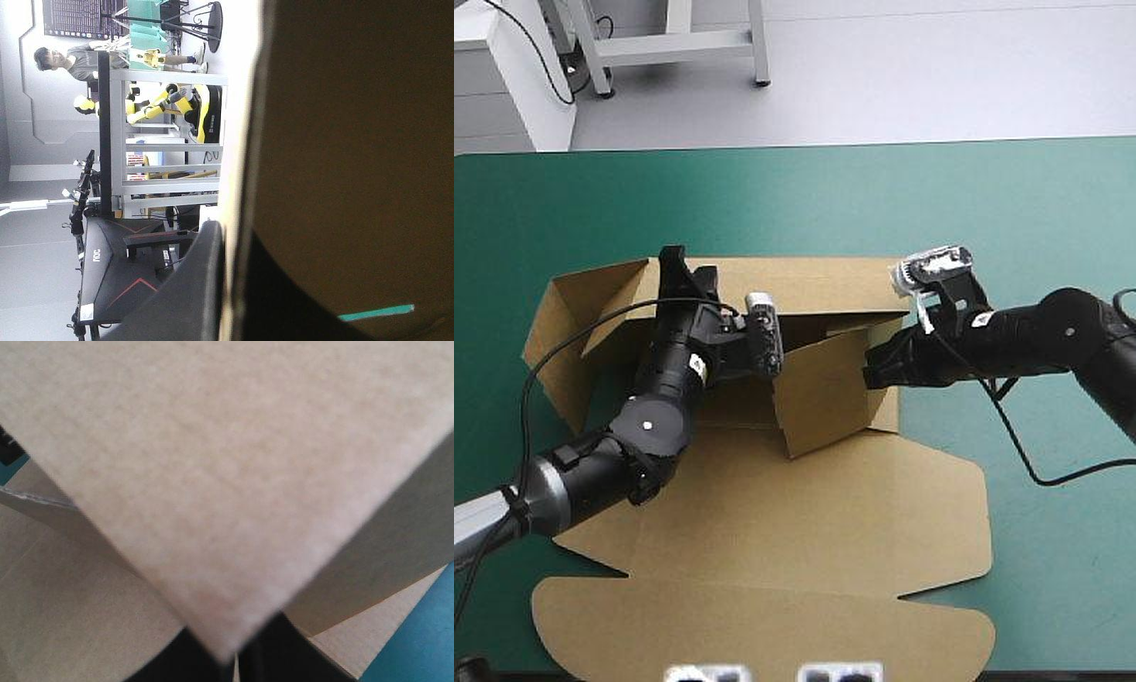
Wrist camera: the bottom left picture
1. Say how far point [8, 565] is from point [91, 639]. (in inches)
5.2 inches
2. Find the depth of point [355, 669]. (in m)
0.230 metres
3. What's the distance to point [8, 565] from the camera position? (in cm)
37.9 centimetres
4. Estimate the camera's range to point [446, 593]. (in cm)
22.4 centimetres
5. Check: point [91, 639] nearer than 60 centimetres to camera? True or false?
true
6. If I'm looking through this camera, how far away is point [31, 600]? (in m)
0.352 metres
